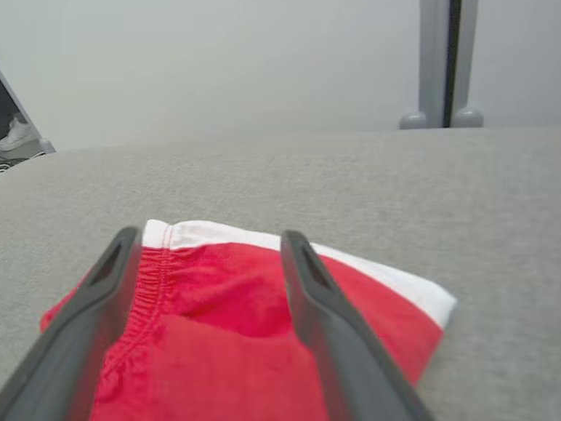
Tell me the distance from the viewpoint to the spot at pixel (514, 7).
47.8 cm.
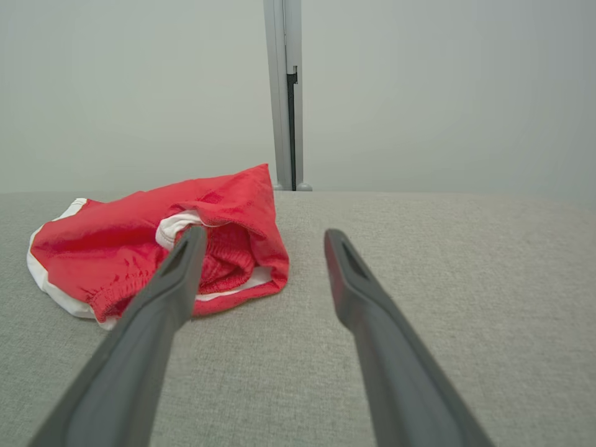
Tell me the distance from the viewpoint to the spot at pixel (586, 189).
65.1 cm.
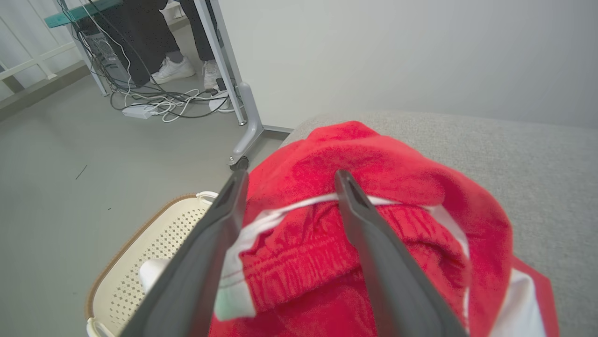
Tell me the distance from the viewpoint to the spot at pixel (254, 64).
70.7 cm.
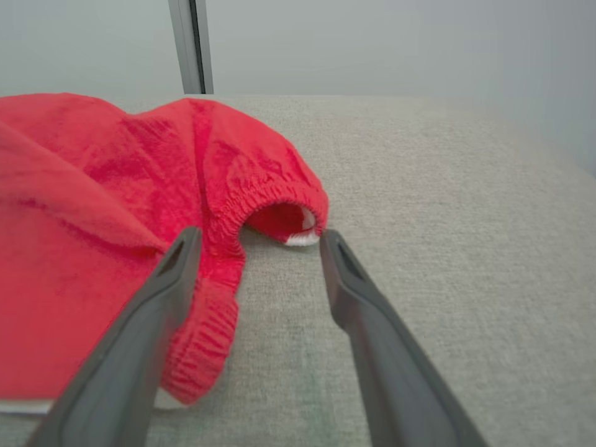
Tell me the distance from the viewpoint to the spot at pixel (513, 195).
23.0 cm.
